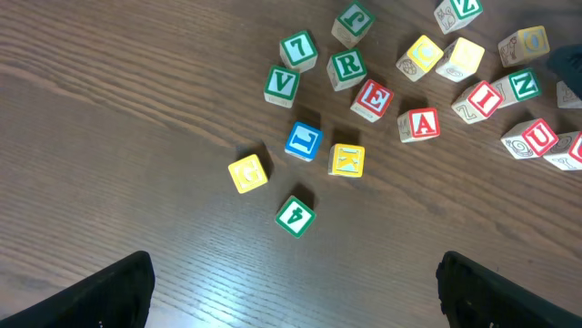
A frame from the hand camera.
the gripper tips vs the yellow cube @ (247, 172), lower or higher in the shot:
lower
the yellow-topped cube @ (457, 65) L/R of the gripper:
right
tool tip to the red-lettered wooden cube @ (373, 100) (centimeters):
23.8
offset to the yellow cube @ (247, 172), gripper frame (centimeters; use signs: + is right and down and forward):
[-4.3, 6.1, 18.3]
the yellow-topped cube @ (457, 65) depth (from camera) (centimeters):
30.3
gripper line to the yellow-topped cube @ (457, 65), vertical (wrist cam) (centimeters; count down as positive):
-3.1
